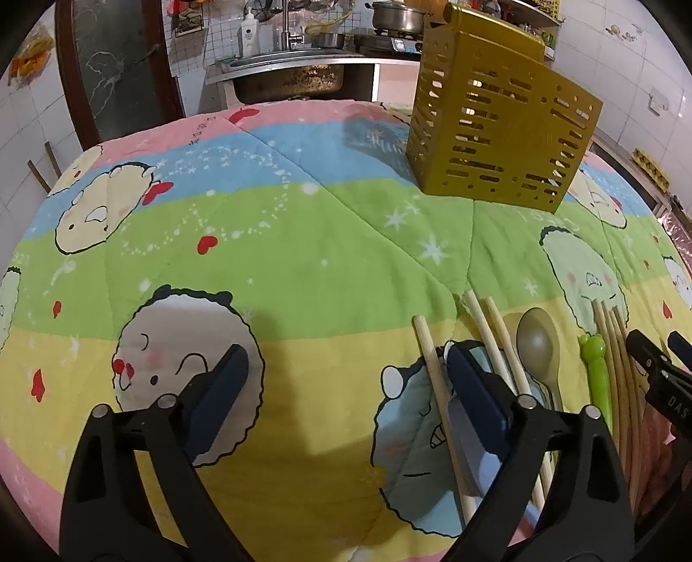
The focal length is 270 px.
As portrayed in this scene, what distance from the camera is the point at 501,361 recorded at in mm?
109

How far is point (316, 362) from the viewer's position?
0.12 metres

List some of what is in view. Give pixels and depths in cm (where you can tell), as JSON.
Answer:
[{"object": "slotted gold utensil holder", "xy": [497, 130], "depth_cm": 14.7}, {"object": "cartoon quilt", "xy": [260, 243], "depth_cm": 15.4}, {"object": "sink", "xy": [289, 78], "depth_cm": 75.3}, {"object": "green-handled utensil", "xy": [596, 367]}, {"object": "grey-green spoon", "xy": [539, 340], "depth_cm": 11.2}]

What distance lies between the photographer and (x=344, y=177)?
0.19 m

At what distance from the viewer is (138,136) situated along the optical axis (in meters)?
0.27

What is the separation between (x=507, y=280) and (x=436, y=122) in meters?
0.12

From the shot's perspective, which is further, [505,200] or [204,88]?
[204,88]

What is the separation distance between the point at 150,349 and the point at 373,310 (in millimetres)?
121

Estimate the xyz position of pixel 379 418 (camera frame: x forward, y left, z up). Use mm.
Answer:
(101, -14, -60)

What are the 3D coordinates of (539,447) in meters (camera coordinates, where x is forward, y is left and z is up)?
(0.044, -0.050, -0.045)

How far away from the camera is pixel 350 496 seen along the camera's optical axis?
8.0cm

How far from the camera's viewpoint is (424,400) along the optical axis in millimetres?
106

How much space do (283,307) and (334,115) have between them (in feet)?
0.78

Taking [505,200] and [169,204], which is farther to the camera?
[505,200]

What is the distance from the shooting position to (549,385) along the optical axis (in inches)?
4.08

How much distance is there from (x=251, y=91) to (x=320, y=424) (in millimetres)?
1041

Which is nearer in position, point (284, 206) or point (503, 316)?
point (503, 316)

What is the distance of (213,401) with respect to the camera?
7.6 centimetres
